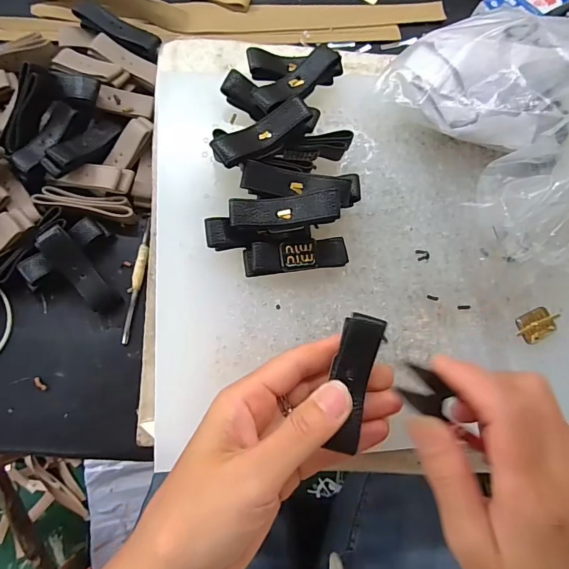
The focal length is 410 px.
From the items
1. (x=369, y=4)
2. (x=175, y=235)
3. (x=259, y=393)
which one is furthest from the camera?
(x=369, y=4)

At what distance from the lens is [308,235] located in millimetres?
256

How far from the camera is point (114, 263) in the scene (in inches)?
11.76

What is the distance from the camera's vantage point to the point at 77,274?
10.92 inches

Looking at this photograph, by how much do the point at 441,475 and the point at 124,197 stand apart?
0.257m

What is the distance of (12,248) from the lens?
0.903 ft

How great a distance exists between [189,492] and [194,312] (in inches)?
4.18

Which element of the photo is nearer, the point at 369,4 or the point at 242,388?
the point at 242,388

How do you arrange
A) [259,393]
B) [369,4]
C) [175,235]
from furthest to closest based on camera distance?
[369,4]
[175,235]
[259,393]

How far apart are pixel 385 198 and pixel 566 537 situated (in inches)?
7.85

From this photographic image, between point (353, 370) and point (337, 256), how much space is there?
8.1 cm

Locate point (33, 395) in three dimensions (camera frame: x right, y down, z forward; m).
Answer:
(-0.163, 0.072, 0.275)

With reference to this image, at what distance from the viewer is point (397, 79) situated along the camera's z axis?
276 mm

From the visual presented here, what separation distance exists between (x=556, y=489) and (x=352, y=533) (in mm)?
303

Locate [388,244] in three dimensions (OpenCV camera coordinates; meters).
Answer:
(0.071, -0.028, 0.278)

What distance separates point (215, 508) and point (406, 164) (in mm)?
241

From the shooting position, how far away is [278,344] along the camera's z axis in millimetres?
258

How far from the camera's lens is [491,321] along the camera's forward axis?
10.87 inches

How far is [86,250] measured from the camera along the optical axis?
0.285 metres

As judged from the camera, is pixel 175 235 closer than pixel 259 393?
No

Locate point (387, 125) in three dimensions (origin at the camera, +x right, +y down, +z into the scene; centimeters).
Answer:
(7.5, -11.6, 29.3)

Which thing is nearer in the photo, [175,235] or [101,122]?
[175,235]

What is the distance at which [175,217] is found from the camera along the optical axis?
0.265 m
